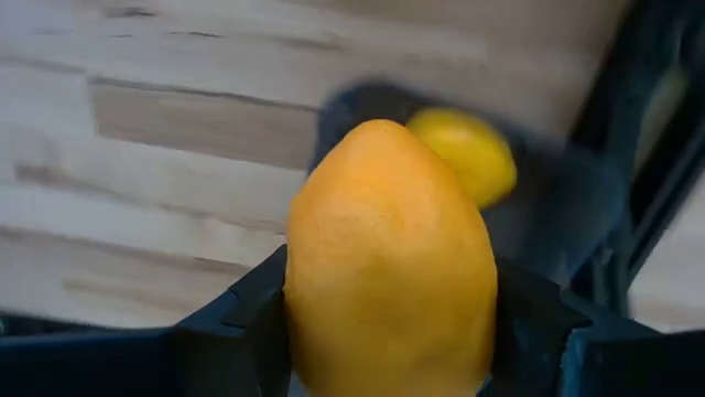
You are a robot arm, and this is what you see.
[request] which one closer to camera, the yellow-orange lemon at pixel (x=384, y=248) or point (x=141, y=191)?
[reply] yellow-orange lemon at pixel (x=384, y=248)
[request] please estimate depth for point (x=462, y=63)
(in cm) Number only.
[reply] 20.6
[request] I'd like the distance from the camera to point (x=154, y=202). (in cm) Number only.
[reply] 25.7
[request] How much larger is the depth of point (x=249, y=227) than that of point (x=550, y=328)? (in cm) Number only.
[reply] 19.8
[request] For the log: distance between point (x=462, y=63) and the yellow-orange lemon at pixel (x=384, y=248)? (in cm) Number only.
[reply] 17.0
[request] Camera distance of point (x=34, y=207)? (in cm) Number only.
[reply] 26.4
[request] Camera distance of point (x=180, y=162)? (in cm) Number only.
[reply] 24.2
